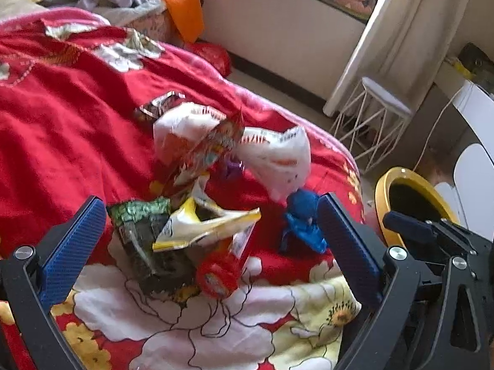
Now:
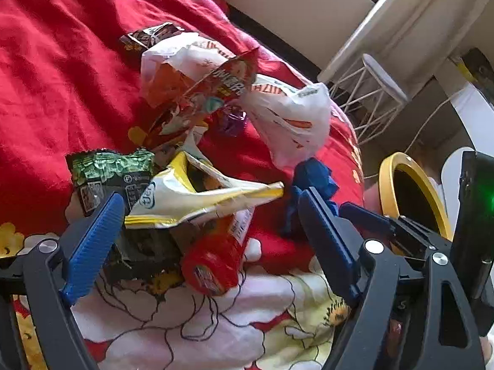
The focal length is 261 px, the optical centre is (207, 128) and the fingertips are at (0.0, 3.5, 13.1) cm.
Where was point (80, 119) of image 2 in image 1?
[111, 179]
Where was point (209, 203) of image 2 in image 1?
[209, 228]
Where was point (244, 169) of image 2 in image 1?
[245, 204]
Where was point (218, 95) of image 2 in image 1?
[214, 151]
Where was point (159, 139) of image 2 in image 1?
[174, 189]
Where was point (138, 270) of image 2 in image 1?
[165, 284]
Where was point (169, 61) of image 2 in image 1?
[174, 131]
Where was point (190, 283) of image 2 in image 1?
[205, 291]
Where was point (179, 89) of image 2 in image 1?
[184, 149]
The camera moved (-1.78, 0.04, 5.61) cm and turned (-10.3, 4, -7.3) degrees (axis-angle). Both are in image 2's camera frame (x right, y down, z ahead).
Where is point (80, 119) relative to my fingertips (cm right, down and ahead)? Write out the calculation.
Same point in image 1: (111, 179)
Lens distortion: too large to triangulate
Depth: about 17.4 cm
Right of the camera: about -9.3 cm
Down from the camera: about -0.7 cm
From the fingertips = (right, down, depth) - fingertips = (-9.3, -0.7, 17.4) - (0.0, 3.5, 13.1) = (-9.3, -4.2, 4.3) cm
Is that point where the fingertips would close? no
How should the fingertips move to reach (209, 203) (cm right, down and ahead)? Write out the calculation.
Same point in image 1: (209, 228)
Lens distortion: small
Without the rotation = (209, 228) rotated by (10.3, -4, 7.3) degrees = (182, 176)
Shift in x = 182 - 209 = -27 px
Pixels from centre = 182 - 207 = -25 px
Depth = (focal length * move right - pixels from centre * move ahead) / shift = (261 * (-1.78) - (-25) * 5.61) / (-27) = (-464.58 - (-140.25)) / (-27) = -324.33 / (-27) = 12.0 cm
Right of the camera: about 0.1 cm
Down from the camera: about 3.6 cm
From the fingertips = (right, down, depth) - fingertips = (0.1, 3.6, 12.0) - (0.0, 3.5, 13.1) = (0.1, 0.1, -1.1) cm
Is that point where the fingertips would close? yes
